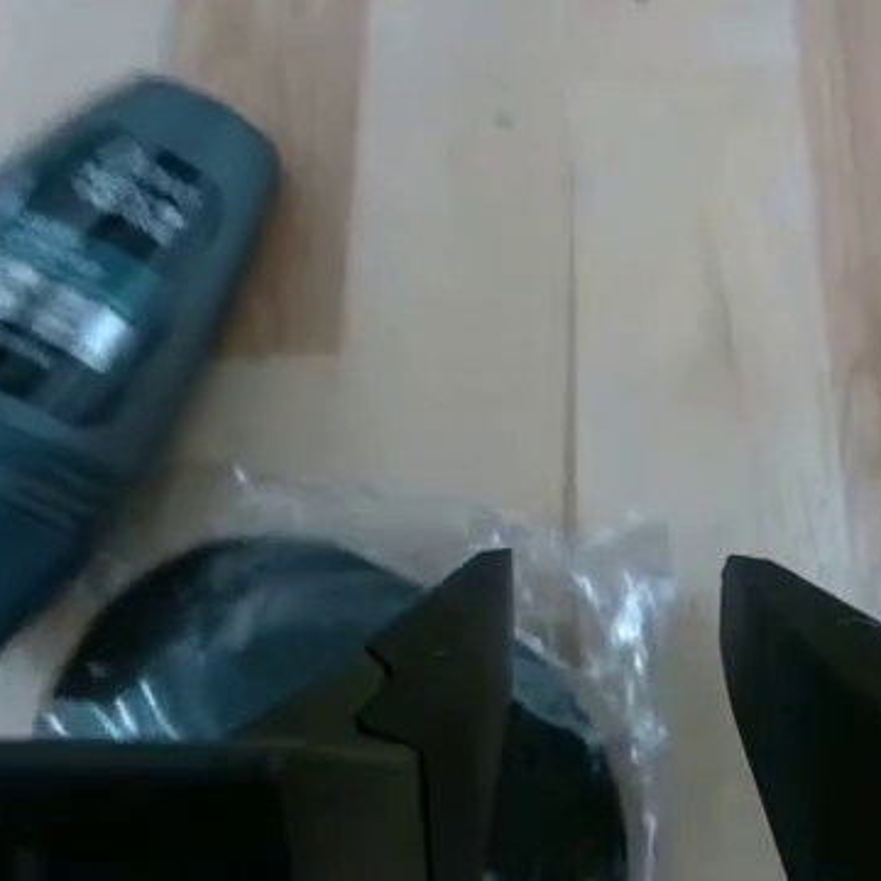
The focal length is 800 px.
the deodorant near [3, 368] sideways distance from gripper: 9 cm to the left
